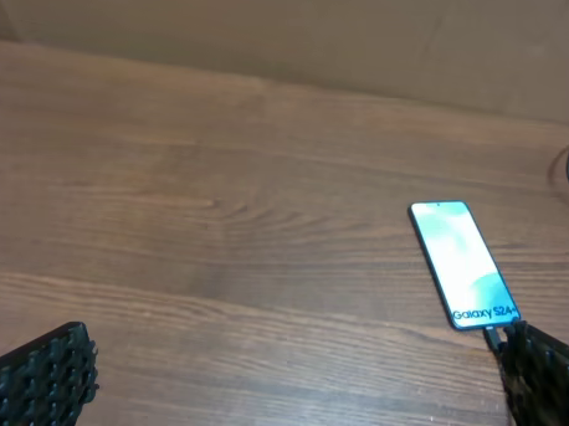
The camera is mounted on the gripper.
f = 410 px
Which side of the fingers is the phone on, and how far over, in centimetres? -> Best guess: 19.4 cm to the right.
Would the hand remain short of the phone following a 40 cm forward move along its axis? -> no
